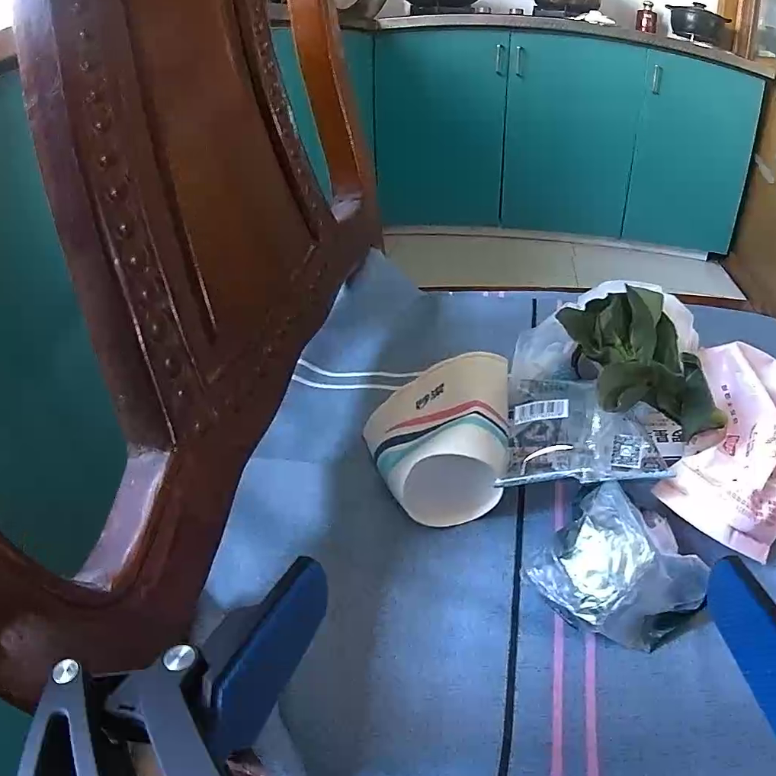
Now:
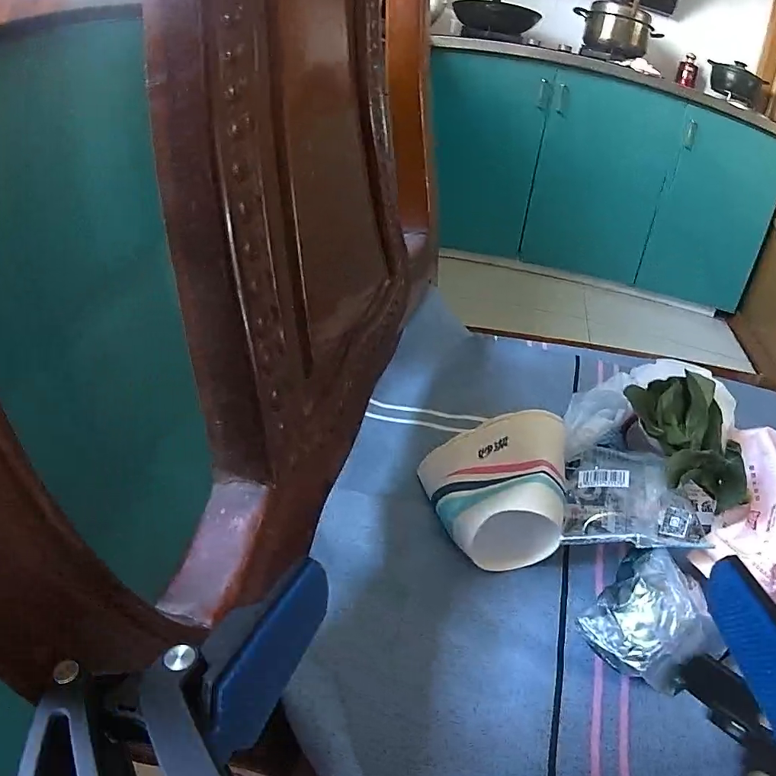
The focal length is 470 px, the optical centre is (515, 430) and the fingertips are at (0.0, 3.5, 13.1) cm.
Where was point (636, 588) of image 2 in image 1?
[583, 529]
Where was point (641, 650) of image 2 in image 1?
[595, 601]
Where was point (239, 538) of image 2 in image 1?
[144, 503]
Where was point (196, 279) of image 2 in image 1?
[82, 264]
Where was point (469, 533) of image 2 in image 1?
[400, 485]
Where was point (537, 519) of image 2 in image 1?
[468, 462]
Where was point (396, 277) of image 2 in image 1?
[321, 240]
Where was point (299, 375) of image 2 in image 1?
[200, 342]
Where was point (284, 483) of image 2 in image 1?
[188, 446]
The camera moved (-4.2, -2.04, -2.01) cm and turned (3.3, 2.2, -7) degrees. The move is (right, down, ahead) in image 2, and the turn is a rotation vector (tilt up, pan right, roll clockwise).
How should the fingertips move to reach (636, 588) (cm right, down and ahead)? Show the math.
In image 1: (583, 529)
Lens distortion: too large to triangulate
Depth by eye ~ 20.5 cm
Right of the camera ~ 5.7 cm
Down from the camera ~ 7.4 cm
Offset = (right, down, depth) - fingertips = (5.7, 7.4, 20.5) - (0.0, 3.5, 13.1) = (5.7, 3.9, 7.4) cm
Is that point where the fingertips would close? no
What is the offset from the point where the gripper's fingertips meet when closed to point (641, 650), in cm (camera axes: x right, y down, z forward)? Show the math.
In image 1: (595, 601)
Lens distortion: too large to triangulate
Depth by eye ~ 19.4 cm
Right of the camera ~ 5.8 cm
Down from the camera ~ 10.1 cm
Offset = (right, down, depth) - fingertips = (5.8, 10.1, 19.4) - (0.0, 3.5, 13.1) = (5.8, 6.6, 6.3) cm
Is that point where the fingertips would close? no
